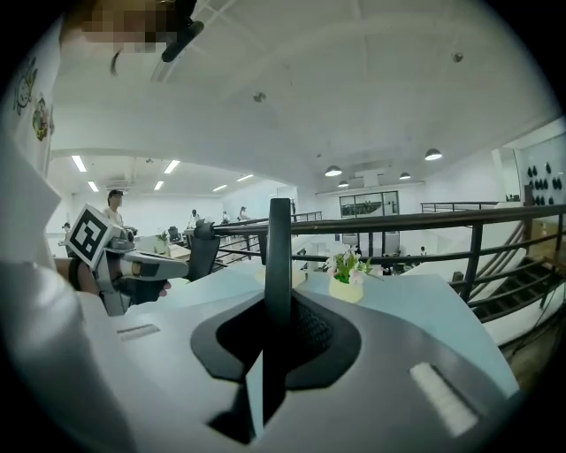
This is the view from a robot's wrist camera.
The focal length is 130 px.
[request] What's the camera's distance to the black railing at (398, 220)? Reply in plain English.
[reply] I'd say 0.52 meters.
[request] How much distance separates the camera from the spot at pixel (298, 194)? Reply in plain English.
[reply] I'd estimate 4.93 meters.
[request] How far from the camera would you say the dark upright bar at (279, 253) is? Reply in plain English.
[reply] Estimated at 0.09 meters.
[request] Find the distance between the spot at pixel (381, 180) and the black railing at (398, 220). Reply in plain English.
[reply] Looks like 5.79 meters.
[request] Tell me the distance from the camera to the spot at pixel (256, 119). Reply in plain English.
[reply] About 2.41 meters from the camera.
